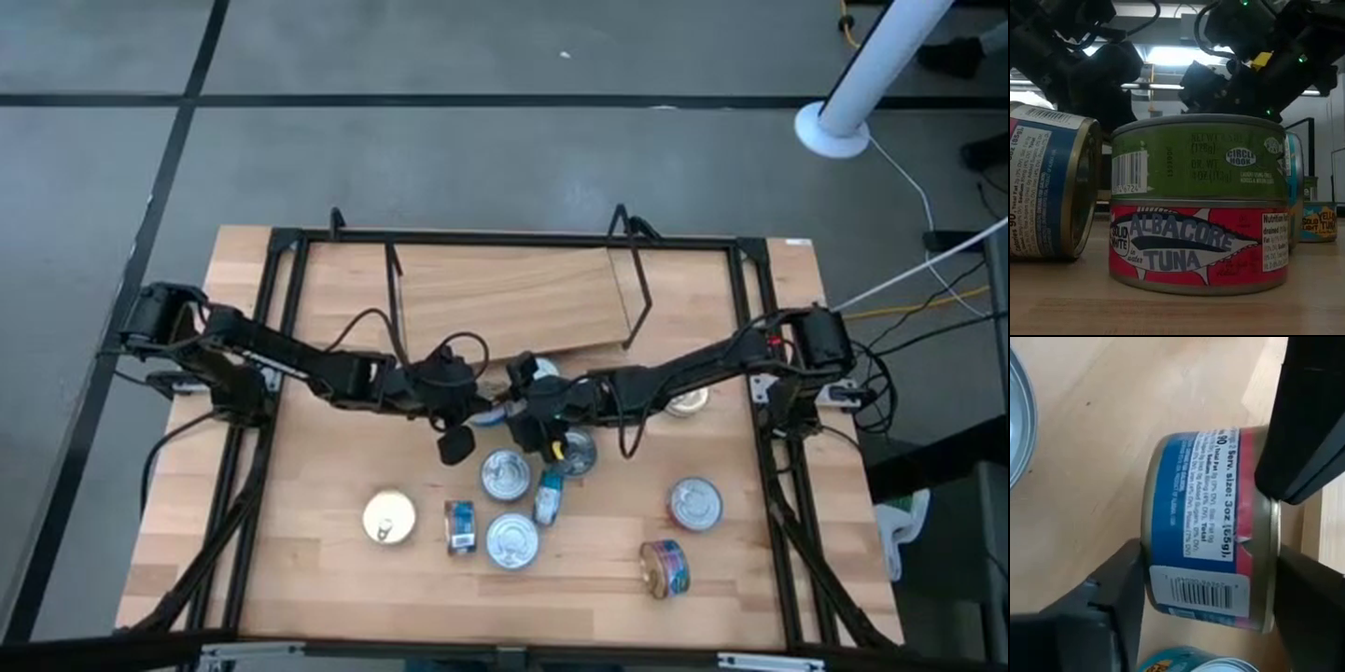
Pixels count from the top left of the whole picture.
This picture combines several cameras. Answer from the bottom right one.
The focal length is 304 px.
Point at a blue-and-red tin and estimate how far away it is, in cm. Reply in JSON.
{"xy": [1204, 526], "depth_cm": 9.2}
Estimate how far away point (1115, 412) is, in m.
0.16
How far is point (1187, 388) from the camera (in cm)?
20.0
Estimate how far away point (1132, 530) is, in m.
0.16
